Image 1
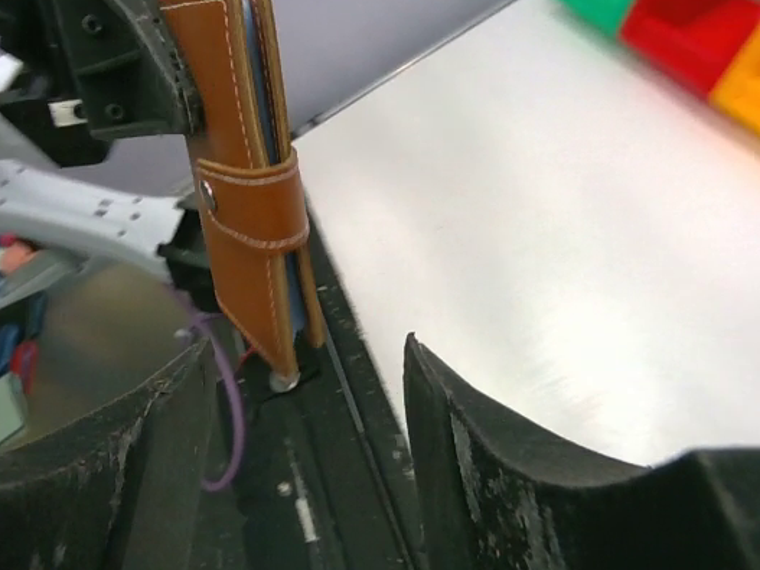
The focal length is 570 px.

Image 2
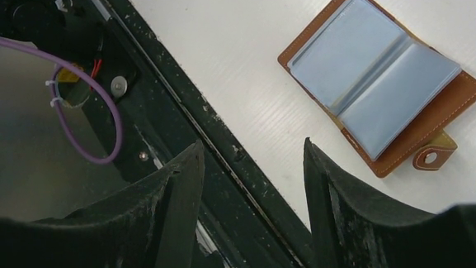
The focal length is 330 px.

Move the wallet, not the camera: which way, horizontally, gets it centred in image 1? Right
